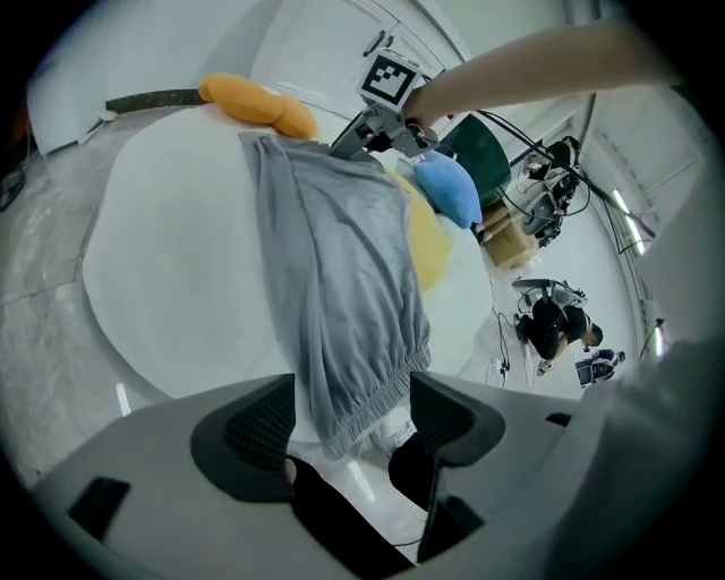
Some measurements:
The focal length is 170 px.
[request] Please determine how far apart pixel (x=246, y=360) and pixel (x=509, y=241) are.
A) 0.870 m
B) 1.514 m
C) 2.635 m
D) 4.585 m
[reply] C)
[request] Pixel (x=403, y=435) or pixel (x=313, y=173): which one is nearer the camera?
A) pixel (x=313, y=173)
B) pixel (x=403, y=435)
[reply] A)
[request] From pixel (x=314, y=269), how far is pixel (x=338, y=182)?
A) 0.298 m
B) 0.140 m
C) 0.096 m
D) 0.204 m
[reply] B)
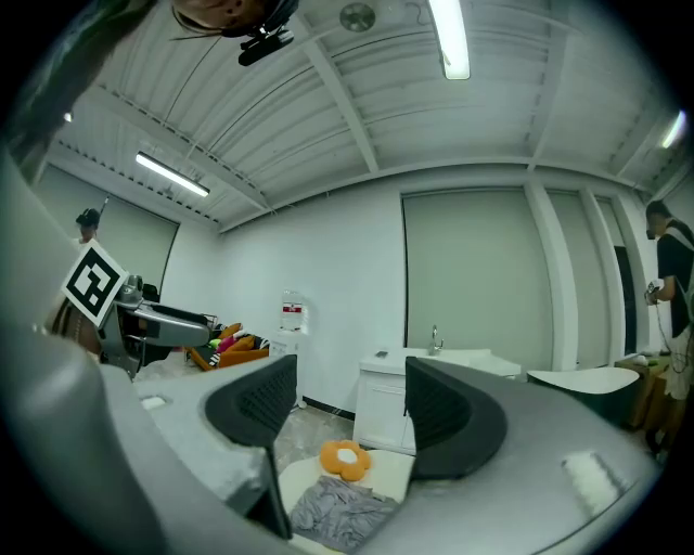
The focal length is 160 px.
[request] Please determine how far apart pixel (x=477, y=236) and pixel (x=198, y=234) are.
A) 4.717 m
B) 8.342 m
[reply] A)
[request] Pixel (x=347, y=402) or pixel (x=287, y=285): which one is nearer the camera?
A) pixel (x=347, y=402)
B) pixel (x=287, y=285)
[reply] A)
[request] From pixel (x=296, y=203), how far is pixel (x=287, y=285)?
A) 1.289 m
B) 0.666 m
C) 0.178 m
D) 0.344 m
[reply] A)
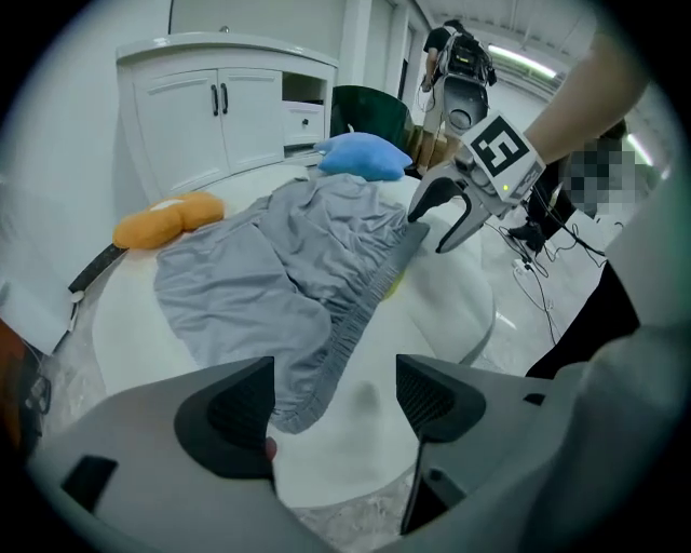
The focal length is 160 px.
[request] Please determine how far apart pixel (x=414, y=349) and the waistband at (x=346, y=325) are.
A) 0.177 m
B) 0.372 m
C) 0.084 m
D) 0.040 m
[reply] C)
[request] The waistband at (x=346, y=325) or pixel (x=314, y=201): which one is nearer the camera?
A) pixel (x=314, y=201)
B) the waistband at (x=346, y=325)
[reply] B)
[request] From pixel (x=405, y=351), how far is pixel (x=215, y=291)?
A) 0.217 m
B) 0.376 m
[reply] A)
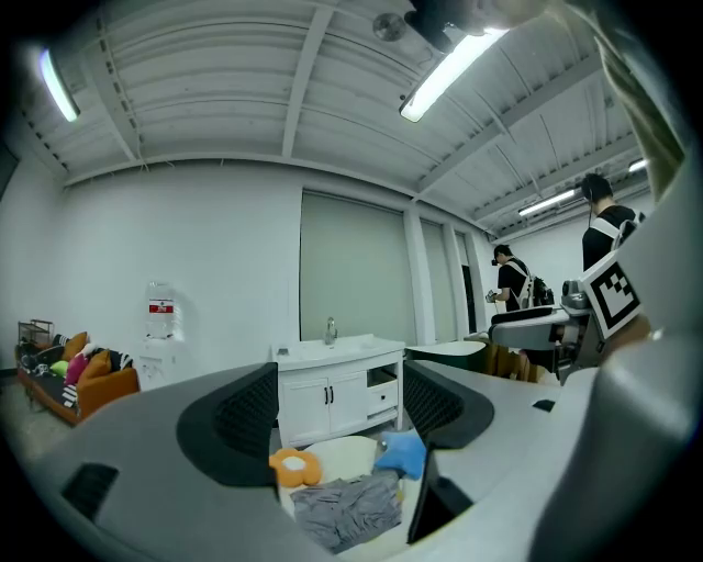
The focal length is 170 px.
[request] Please determine how far apart pixel (x=420, y=272) and pixel (x=467, y=299) are.
A) 1.731 m
B) 1.100 m
[reply] A)
[request] Pixel (x=493, y=336) or pixel (x=215, y=258): which one is nearer the camera?
A) pixel (x=215, y=258)
B) pixel (x=493, y=336)
[reply] B)
[request] From pixel (x=356, y=237), how far is pixel (x=353, y=358)?
A) 1.405 m
B) 0.836 m
[reply] A)
